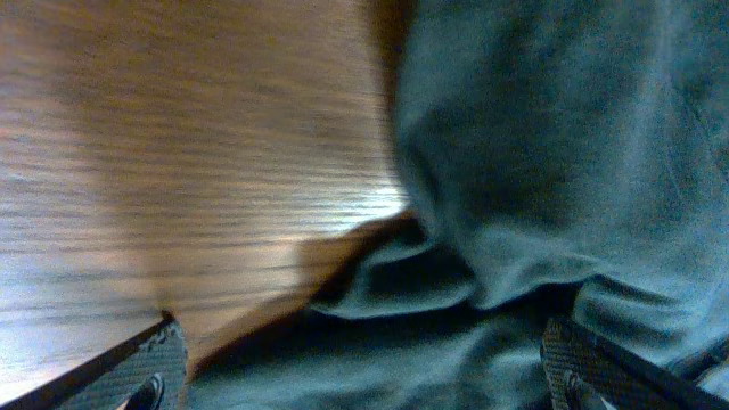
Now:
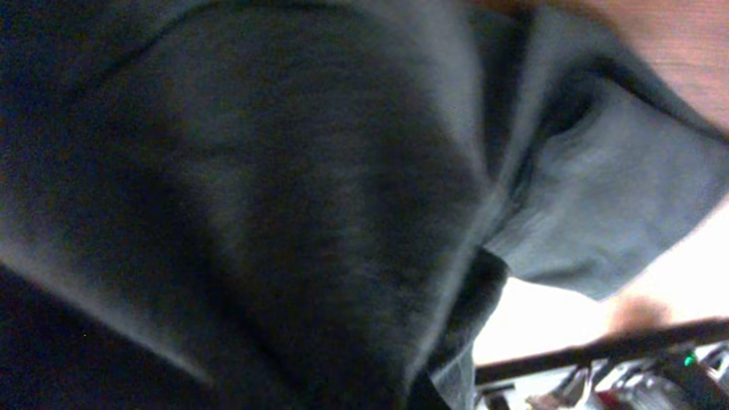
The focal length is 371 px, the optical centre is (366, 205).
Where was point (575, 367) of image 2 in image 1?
out of view
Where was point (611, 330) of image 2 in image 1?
out of view
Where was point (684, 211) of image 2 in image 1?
out of view
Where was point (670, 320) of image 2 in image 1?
out of view
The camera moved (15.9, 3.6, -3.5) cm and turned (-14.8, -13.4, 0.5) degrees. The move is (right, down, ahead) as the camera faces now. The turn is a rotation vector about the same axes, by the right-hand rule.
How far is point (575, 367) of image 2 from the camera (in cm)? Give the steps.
In image 1: out of view, so can't triangulate
Depth by eye: about 44.7 cm
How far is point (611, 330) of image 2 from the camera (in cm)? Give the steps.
In image 1: out of view, so can't triangulate
Depth by eye: about 44.5 cm
